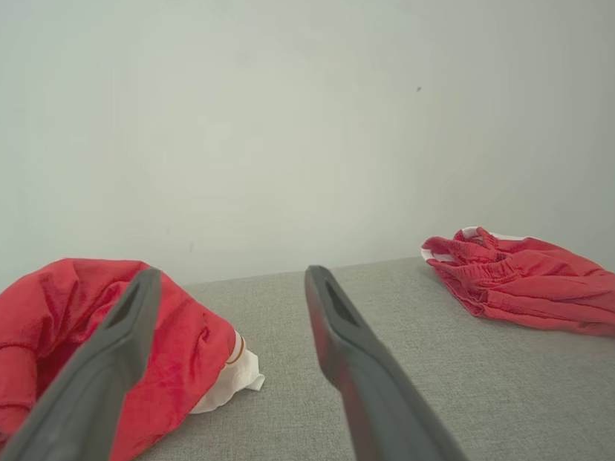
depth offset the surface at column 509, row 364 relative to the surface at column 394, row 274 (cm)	-16.3
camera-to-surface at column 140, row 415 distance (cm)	20.7
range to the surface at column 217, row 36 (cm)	54.2
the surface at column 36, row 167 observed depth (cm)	54.8
